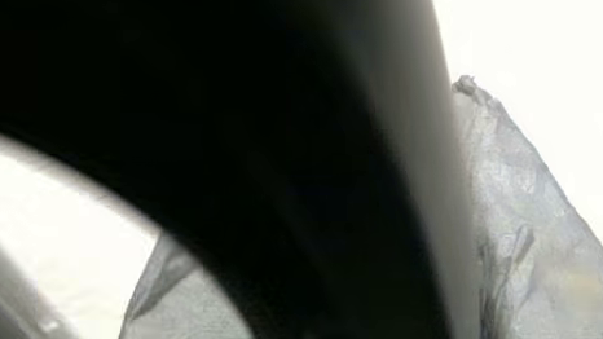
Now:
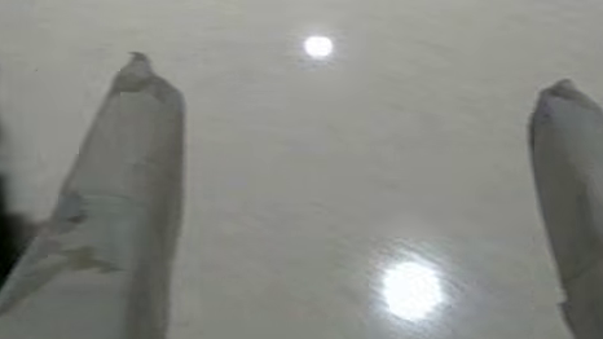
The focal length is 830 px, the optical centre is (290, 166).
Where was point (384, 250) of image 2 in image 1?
out of view
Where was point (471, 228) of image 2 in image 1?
out of view
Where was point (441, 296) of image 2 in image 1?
out of view
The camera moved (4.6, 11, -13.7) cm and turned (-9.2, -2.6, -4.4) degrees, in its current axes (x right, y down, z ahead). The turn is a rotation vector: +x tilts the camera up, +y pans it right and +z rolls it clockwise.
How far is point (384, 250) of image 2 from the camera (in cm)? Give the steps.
Same point in image 1: out of view, so can't triangulate
Depth by eye ≈ 42.4 cm
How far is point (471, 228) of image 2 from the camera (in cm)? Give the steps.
Same point in image 1: out of view, so can't triangulate
Depth by eye ≈ 42.1 cm
